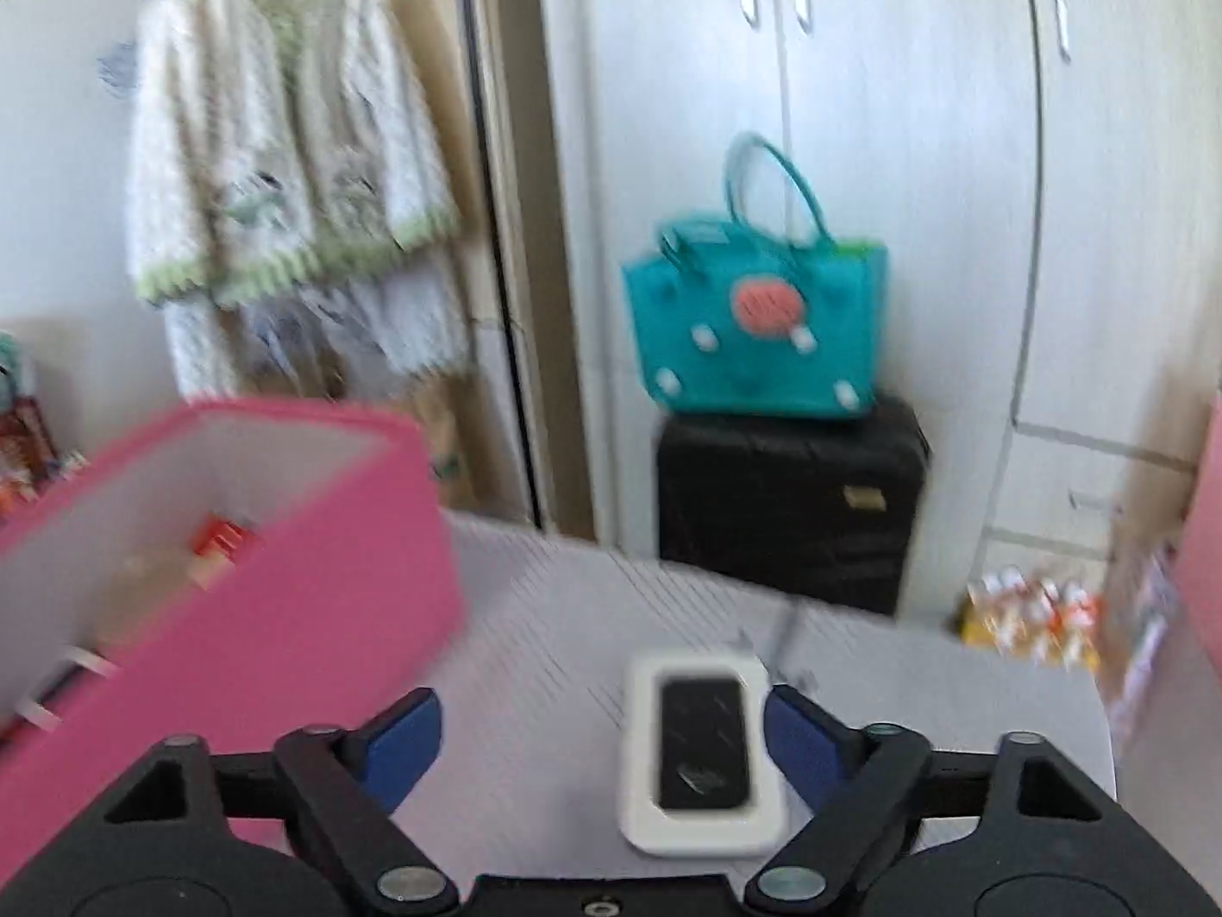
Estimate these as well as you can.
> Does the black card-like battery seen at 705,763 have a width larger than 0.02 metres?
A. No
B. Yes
B.
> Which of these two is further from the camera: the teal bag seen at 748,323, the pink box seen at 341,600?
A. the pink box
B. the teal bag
B.
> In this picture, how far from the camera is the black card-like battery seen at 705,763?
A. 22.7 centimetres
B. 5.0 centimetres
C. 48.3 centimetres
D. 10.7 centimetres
A.
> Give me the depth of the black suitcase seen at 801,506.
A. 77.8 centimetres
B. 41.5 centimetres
A.
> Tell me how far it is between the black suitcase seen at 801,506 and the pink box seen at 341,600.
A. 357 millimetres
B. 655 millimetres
B.
